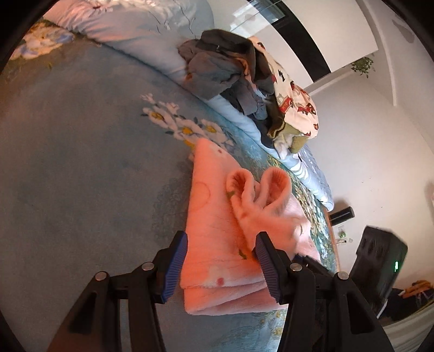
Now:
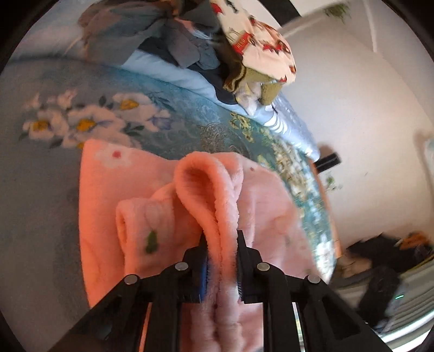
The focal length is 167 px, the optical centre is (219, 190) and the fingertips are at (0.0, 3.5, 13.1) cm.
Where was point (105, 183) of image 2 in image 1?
[215, 162]
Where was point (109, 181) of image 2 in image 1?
[217, 162]
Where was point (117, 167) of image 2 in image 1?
[221, 158]
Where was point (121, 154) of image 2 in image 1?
[222, 152]
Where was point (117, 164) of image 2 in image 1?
[220, 156]
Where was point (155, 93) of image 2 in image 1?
[224, 127]
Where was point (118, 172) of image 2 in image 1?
[220, 160]
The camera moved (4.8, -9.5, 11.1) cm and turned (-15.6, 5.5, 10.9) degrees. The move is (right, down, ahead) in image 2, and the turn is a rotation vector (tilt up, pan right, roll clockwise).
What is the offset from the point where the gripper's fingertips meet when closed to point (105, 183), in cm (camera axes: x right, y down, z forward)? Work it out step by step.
In image 1: (215, 162)
Lens distortion: too large to triangulate
Depth ~ 11.2 cm
Right of the camera ~ -9.2 cm
Down from the camera ~ -0.6 cm
Offset = (right, down, depth) - fingertips = (-9.2, -0.6, 11.2) - (0.0, 3.5, 13.1) = (-9.2, -4.1, -1.9) cm
If I closed now, would that point be between the fingertips? no
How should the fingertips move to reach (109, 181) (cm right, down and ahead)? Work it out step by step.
In image 1: (217, 162)
Lens distortion: too large to triangulate
Depth ~ 11.4 cm
Right of the camera ~ -8.9 cm
Down from the camera ~ -0.8 cm
Offset = (right, down, depth) - fingertips = (-8.9, -0.8, 11.4) - (0.0, 3.5, 13.1) = (-8.9, -4.3, -1.7) cm
If I closed now, would that point be between the fingertips? no
